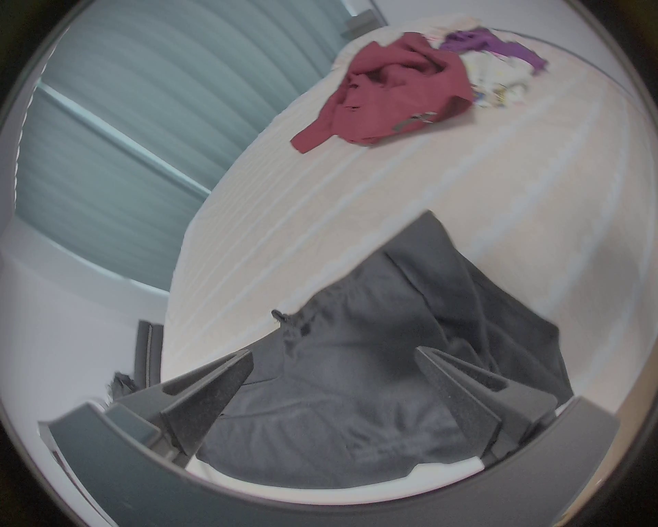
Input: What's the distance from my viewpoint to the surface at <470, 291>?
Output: 4.5 inches
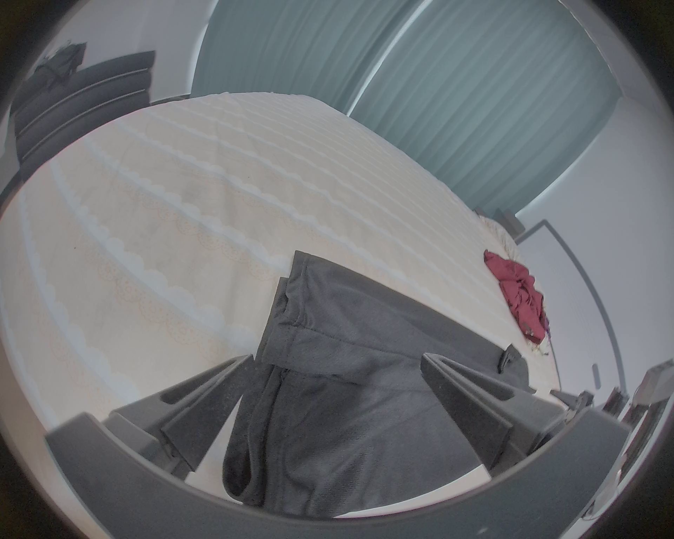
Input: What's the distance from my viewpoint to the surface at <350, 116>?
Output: 44.4 inches
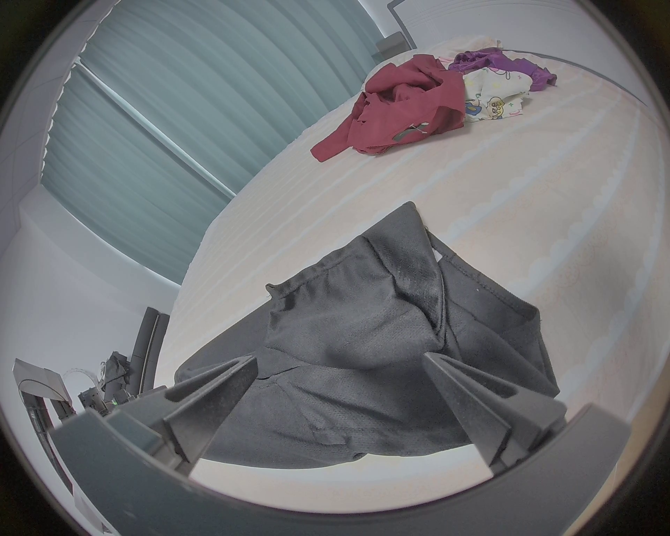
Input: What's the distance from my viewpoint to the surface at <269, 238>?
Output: 14.8 inches
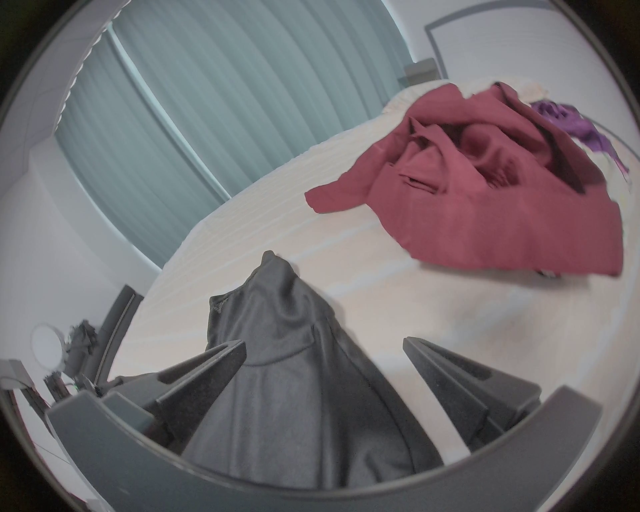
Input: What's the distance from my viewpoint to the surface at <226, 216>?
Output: 27.4 inches
